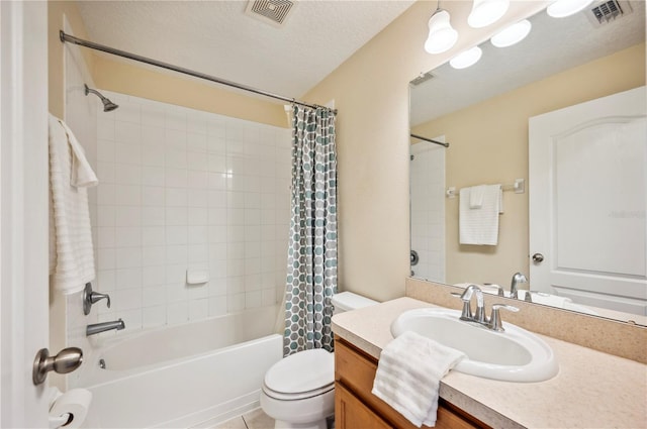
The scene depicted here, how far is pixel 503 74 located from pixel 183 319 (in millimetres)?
2687

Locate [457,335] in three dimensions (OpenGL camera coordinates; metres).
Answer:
(0.52, -0.48, -1.00)

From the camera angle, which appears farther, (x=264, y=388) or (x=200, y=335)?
(x=200, y=335)

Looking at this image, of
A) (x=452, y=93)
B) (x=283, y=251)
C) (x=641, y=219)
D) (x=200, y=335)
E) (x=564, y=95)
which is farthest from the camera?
(x=283, y=251)

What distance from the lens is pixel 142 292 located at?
2.02 m

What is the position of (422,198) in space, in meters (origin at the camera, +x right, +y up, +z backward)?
(0.54, 0.09, -1.40)

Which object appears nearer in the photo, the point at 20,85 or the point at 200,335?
the point at 20,85

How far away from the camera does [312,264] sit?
73.5 inches

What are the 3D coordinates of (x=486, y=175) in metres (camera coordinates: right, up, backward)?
(0.74, 0.18, -1.15)

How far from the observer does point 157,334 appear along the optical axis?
200 cm

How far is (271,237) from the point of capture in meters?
2.63

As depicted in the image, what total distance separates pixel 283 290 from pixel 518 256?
2.11m

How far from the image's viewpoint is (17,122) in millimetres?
441

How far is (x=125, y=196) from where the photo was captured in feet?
6.51

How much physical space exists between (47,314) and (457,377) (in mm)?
977

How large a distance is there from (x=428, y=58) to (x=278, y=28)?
3.05 ft

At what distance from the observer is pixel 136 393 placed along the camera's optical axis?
4.60 ft

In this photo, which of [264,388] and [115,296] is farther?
[115,296]

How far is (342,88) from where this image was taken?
1941mm

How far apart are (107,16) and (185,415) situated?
243 cm

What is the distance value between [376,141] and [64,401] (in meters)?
1.86

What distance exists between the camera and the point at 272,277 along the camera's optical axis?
2.62 m

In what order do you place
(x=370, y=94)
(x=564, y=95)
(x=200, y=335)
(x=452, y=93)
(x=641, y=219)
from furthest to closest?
(x=200, y=335) > (x=370, y=94) > (x=452, y=93) > (x=564, y=95) > (x=641, y=219)
